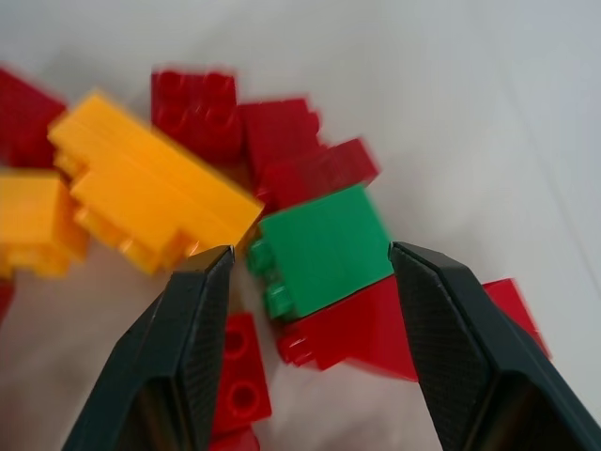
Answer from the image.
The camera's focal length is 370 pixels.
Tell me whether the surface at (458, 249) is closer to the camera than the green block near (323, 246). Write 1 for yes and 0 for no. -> 0
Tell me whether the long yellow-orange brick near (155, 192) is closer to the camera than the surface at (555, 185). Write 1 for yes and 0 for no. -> 1
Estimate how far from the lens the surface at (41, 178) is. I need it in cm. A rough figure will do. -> About 10 centimetres.
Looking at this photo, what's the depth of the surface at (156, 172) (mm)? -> Approximately 109 millimetres.
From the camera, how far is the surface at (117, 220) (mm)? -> About 103 millimetres.
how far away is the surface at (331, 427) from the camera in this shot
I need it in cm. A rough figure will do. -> Its depth is about 12 centimetres.
